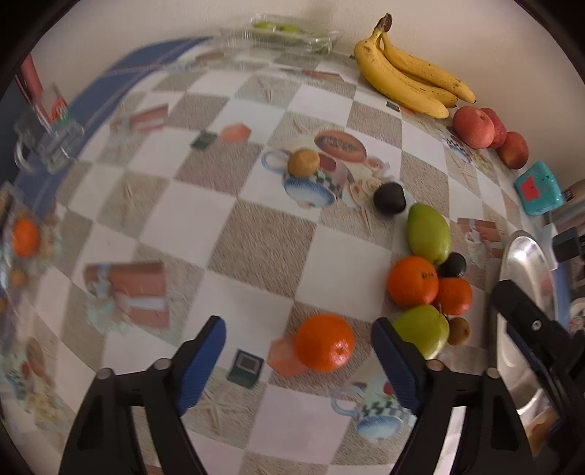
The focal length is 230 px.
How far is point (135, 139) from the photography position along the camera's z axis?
17.9cm

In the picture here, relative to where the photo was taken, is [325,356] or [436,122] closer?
[325,356]

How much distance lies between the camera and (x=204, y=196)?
0.170m

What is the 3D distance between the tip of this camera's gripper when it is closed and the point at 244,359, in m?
0.050

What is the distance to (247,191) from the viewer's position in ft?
0.575

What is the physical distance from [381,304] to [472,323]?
0.384 feet

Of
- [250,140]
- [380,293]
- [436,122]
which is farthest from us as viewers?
[436,122]

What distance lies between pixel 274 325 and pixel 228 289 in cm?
4.0

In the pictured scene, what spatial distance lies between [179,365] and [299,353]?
0.258 feet

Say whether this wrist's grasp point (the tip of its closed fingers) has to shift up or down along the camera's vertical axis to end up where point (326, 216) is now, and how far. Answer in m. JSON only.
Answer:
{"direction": "up", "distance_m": 0.067}

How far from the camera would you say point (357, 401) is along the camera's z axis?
138 millimetres

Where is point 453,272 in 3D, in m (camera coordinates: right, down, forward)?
(0.136, 0.013, 0.159)

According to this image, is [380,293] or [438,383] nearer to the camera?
[438,383]

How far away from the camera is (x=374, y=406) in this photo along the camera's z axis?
0.450 ft

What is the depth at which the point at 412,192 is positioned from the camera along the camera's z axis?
0.651ft

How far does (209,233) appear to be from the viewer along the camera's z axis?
0.161 m

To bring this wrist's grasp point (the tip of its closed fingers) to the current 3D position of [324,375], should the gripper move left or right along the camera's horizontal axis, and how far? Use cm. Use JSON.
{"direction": "right", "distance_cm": 2.0}

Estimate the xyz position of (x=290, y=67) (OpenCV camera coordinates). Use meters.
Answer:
(-0.009, -0.280, 0.243)

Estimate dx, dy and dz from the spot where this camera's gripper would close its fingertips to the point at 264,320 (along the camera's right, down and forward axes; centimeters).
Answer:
(-2.2, 0.9, 1.8)

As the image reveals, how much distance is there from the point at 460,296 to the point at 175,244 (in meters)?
0.223

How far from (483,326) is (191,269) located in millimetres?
285

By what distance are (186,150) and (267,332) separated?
180 millimetres

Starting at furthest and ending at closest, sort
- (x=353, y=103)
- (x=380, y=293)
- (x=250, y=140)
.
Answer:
1. (x=353, y=103)
2. (x=250, y=140)
3. (x=380, y=293)

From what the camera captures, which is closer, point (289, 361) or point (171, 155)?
point (289, 361)

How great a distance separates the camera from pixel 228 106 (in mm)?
200

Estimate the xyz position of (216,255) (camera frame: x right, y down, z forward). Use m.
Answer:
(-0.058, -0.001, 0.157)

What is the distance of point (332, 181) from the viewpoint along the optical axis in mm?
189
